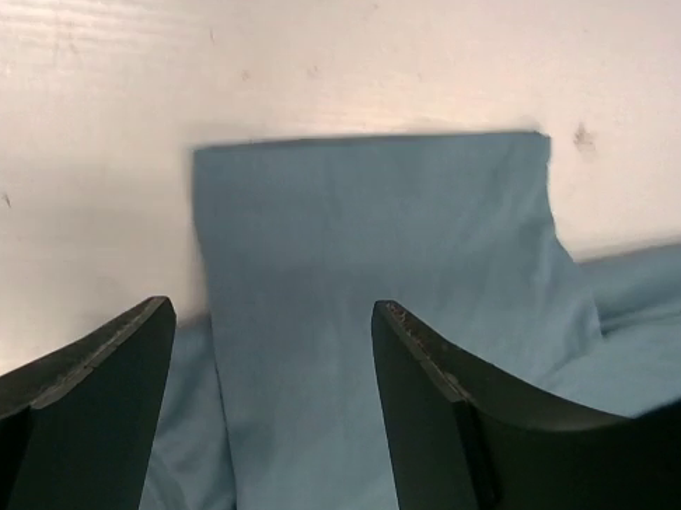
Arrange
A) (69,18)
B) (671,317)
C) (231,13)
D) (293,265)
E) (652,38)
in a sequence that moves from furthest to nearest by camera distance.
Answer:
(671,317) > (652,38) > (293,265) > (231,13) > (69,18)

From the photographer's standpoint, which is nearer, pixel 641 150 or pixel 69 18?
pixel 69 18

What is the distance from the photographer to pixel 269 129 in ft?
0.770

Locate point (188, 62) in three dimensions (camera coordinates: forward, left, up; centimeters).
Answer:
(21.3, 6.1, 7.7)

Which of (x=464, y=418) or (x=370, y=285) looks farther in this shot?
(x=370, y=285)

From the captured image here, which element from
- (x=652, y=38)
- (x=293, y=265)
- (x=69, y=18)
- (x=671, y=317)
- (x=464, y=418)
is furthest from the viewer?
(x=671, y=317)

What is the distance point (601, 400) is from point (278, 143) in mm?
278

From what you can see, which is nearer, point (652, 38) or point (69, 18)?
point (69, 18)

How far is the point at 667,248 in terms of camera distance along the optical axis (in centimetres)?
36.7

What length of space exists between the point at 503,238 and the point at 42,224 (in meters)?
0.227

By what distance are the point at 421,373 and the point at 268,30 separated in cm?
17.6

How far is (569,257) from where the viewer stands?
0.329m

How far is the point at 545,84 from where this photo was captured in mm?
294

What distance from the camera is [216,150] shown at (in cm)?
22.6

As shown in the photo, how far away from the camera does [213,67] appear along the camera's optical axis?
218 millimetres

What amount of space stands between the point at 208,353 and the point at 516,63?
20.9 cm

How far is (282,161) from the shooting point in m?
0.240

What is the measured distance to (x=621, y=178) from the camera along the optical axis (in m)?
0.335

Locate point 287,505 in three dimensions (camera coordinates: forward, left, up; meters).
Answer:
(0.283, 0.027, -0.130)

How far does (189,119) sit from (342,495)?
211mm

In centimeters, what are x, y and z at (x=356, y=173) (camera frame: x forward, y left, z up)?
(25.7, -0.7, 3.8)

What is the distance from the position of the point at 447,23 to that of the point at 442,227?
0.098m

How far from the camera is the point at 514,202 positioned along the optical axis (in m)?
0.302
